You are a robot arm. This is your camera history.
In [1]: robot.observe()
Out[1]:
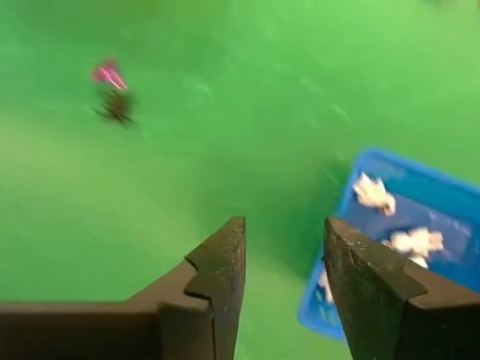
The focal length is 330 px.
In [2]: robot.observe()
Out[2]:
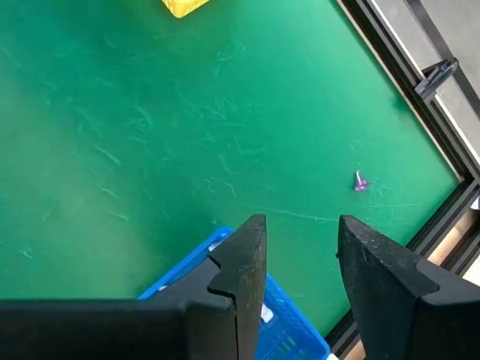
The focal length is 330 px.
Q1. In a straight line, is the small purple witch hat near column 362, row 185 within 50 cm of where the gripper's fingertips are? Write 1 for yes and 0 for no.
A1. 1

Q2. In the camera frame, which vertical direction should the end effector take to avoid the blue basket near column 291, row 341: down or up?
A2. up

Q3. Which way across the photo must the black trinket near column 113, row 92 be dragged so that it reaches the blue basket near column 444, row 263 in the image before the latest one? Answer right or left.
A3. right

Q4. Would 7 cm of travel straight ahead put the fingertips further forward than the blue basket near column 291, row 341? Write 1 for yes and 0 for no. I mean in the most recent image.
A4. 0

